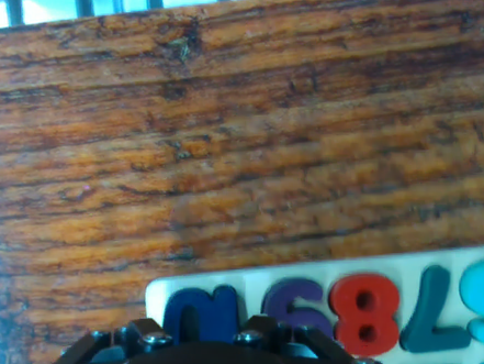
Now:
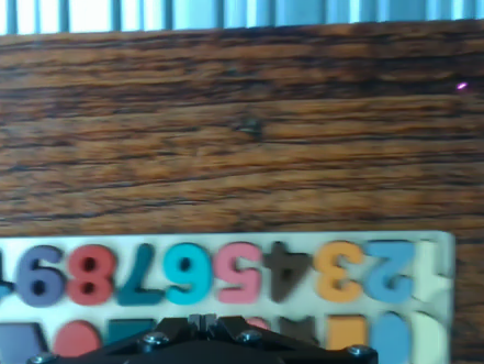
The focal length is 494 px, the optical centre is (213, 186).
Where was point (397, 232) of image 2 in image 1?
out of view
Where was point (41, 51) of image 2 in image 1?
[265, 19]
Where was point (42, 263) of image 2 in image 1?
[296, 302]
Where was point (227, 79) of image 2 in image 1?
out of view
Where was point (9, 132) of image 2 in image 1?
[229, 131]
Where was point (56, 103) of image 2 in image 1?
[290, 88]
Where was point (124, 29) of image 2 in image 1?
out of view
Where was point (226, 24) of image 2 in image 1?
out of view
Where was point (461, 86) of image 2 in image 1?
out of view
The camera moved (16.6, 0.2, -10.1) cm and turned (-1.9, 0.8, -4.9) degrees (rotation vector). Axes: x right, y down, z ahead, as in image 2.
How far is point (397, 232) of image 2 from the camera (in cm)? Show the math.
Same point in image 1: out of view, so can't triangulate
Estimated depth ≈ 38.9 cm
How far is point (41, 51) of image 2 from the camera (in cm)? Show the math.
Same point in image 1: (265, 19)
Lens distortion: small
Corrected for the turn = (265, 19) rotated by (1.9, -0.8, 4.9) degrees = (274, 6)
Disparity in x = 274 − 41 = 233 px
Pixels from centre = 274 − 213 = 61 px
Depth = (focal length × move right − pixels from centre × move ahead) ÷ disparity = (494 × 16.6 − 61 × (-10.1)) ÷ 233 = (8200.4 − (-616.1)) ÷ 233 = 8816.5 ÷ 233 = 37.8 cm
